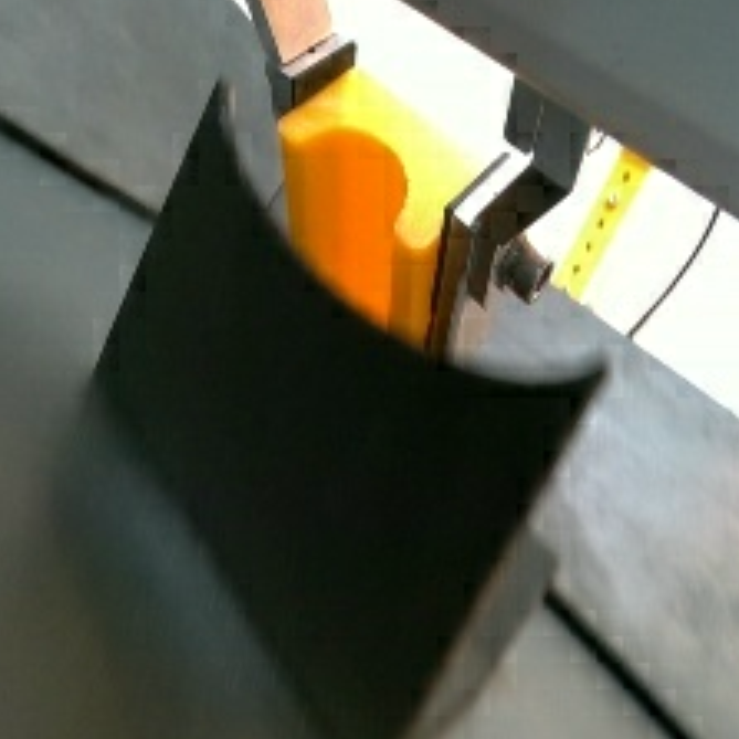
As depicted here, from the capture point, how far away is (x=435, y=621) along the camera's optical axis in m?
0.097

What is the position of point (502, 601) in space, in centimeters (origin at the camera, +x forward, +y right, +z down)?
(17.2, 4.4, 5.7)

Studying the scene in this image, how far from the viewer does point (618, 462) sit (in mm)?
347

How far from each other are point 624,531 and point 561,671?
0.382 ft

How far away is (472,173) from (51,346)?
0.122 metres

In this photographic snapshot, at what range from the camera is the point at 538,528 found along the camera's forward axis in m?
0.314

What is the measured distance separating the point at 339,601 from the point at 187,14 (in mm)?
440

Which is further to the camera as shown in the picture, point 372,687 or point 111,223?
point 111,223

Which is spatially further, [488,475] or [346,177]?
[346,177]

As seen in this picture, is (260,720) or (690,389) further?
(690,389)

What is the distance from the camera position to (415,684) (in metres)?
0.096

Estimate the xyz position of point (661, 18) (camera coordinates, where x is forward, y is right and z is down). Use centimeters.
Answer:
(6.1, 3.4, -3.0)

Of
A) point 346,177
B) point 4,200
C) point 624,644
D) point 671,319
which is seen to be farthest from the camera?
point 671,319

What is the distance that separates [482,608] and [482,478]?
17 millimetres

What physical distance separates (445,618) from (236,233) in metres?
0.087

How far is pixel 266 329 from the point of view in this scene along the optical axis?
125 mm

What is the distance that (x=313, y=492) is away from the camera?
0.369ft

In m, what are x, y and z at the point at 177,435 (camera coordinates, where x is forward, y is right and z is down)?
(0.134, -0.051, 0.013)

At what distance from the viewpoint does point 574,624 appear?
0.287 metres

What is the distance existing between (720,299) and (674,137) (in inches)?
20.64

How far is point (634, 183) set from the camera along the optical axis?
0.493 metres

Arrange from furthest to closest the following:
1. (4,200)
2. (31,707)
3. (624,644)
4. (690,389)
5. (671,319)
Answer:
1. (671,319)
2. (690,389)
3. (624,644)
4. (4,200)
5. (31,707)

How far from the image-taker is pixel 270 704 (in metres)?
0.099
